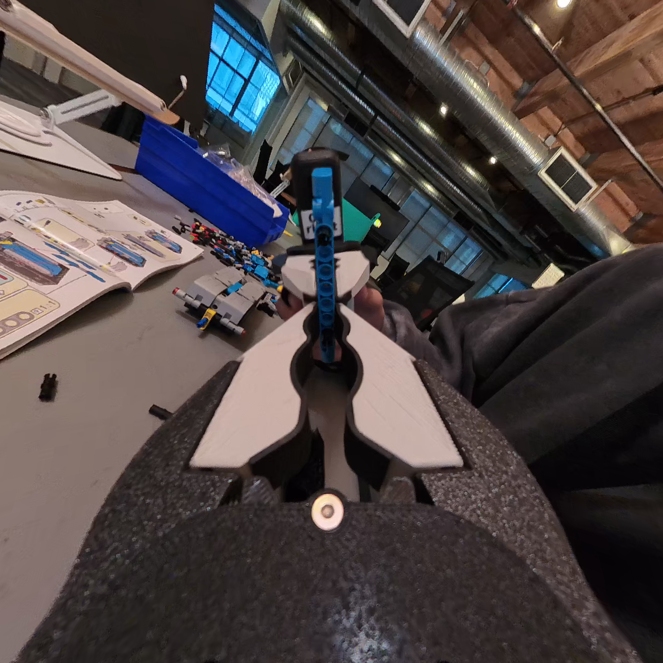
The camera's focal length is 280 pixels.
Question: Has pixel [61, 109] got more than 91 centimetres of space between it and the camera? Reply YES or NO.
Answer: NO

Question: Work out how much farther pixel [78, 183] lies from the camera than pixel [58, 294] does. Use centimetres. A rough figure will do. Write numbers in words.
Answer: seventeen centimetres

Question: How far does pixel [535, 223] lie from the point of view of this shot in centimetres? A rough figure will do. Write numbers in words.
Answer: four hundred eighty-two centimetres

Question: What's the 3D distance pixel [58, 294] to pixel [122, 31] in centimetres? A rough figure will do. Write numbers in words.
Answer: thirty-nine centimetres

